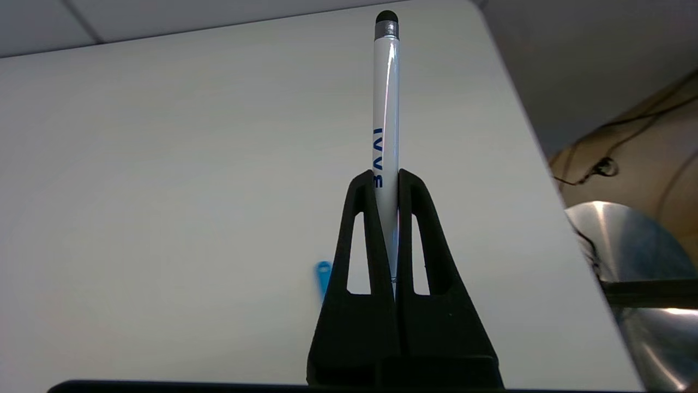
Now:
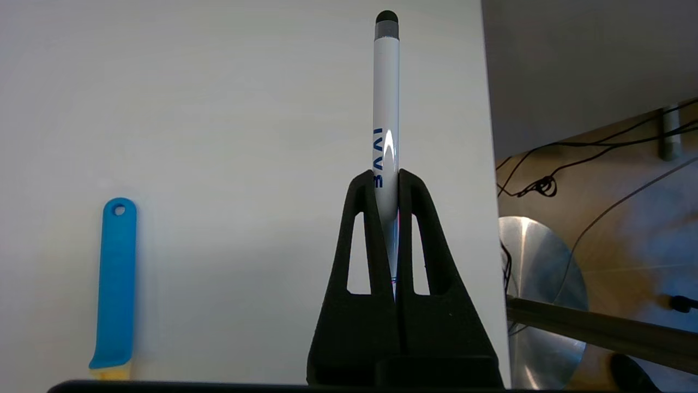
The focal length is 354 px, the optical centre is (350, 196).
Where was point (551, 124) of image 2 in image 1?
[592, 112]
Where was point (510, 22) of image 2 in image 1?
[530, 48]
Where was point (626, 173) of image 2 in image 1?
[691, 130]
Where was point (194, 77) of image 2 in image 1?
[325, 168]
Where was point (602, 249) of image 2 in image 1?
[693, 212]
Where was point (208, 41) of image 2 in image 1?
[326, 141]
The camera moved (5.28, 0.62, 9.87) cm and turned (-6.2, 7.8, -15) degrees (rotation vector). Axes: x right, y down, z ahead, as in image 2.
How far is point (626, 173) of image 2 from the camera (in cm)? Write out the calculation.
In image 1: (691, 130)
Lens distortion: small
With the camera's turn undone = (691, 130) rotated by (6.2, -7.8, 15) degrees = (621, 176)
Shift in x = 621 − 626 = -5 px, too small to triangulate
Estimated depth ≈ 126.6 cm
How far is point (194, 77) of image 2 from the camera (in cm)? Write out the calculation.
In image 1: (325, 168)
Lens distortion: small
With the camera's turn undone = (325, 168) rotated by (6.2, -7.8, 15) degrees = (289, 116)
Shift in x = 289 − 194 = 95 px
Pixels from centre = 289 − 350 = -61 px
Depth = (focal length × move right − pixels from centre × move ahead) / shift = (354 × 5.28 − (-61) × 9.87) / 95 = (1869.12 − (-602.07)) / 95 = 2471.19 / 95 = 26.0 cm
